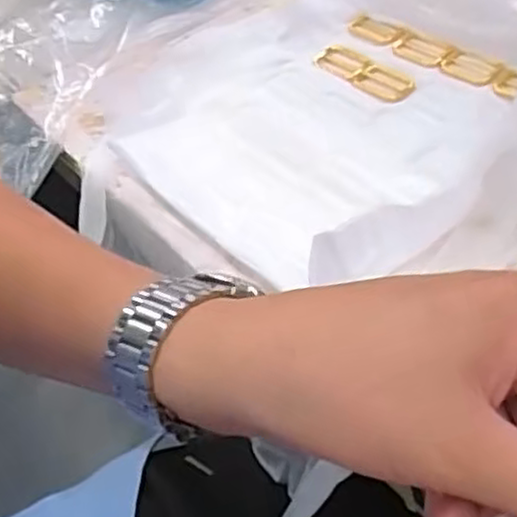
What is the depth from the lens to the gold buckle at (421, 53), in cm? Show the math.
Edge pixels: (396, 42), (444, 59)
True span parallel to the image plane ~ 4.0 cm
Span in pixels = sqrt((444 - 396)**2 + (59 - 42)**2) = 51 px
Focal length ~ 710 px
Distance from the camera = focal length * true span / span in pixels = 710 * 4.0 / 51 = 55.7 cm
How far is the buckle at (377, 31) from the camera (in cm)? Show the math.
Edge pixels: (350, 23), (399, 39)
True span parallel to the image plane ~ 4.3 cm
Span in pixels = sqrt((399 - 350)**2 + (39 - 23)**2) = 52 px
Distance from the camera = focal length * true span / span in pixels = 710 * 4.3 / 52 = 58.7 cm
